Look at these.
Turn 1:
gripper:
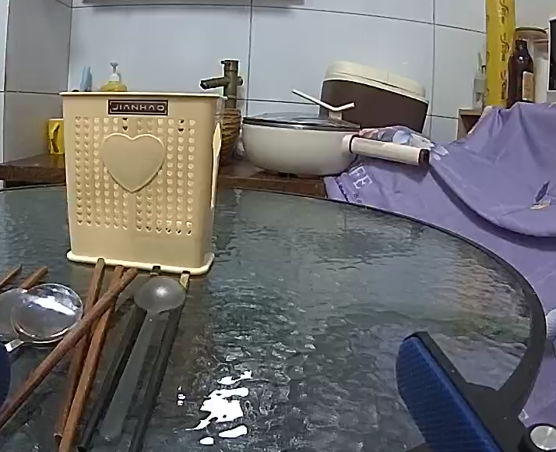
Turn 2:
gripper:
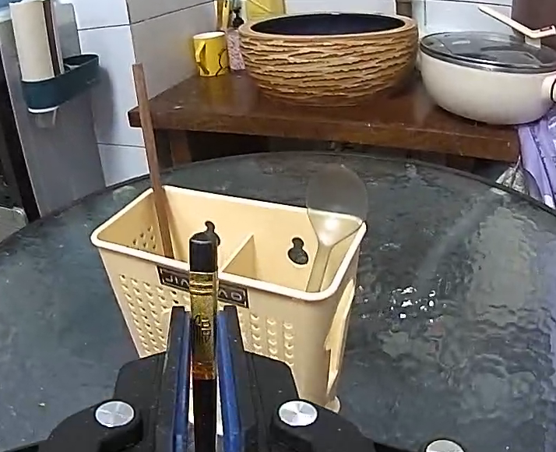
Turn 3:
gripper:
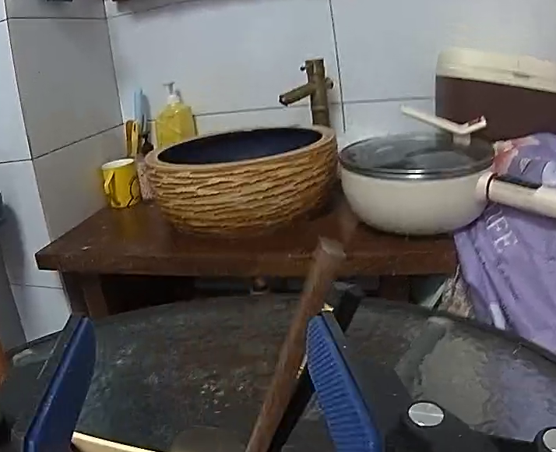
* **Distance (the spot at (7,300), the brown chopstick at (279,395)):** 108.3 centimetres
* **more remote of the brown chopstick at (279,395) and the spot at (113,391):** The spot at (113,391)
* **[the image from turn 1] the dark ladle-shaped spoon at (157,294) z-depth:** 32.5 centimetres
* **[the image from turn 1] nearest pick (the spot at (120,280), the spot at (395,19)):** The spot at (120,280)
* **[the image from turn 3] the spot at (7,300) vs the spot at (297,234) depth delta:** 16.3 centimetres
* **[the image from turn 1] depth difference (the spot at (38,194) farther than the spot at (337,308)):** 32.5 centimetres
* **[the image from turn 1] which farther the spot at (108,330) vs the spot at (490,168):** The spot at (490,168)
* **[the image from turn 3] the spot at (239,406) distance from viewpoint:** 45.3 centimetres
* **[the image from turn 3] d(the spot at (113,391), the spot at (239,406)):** 14.2 centimetres
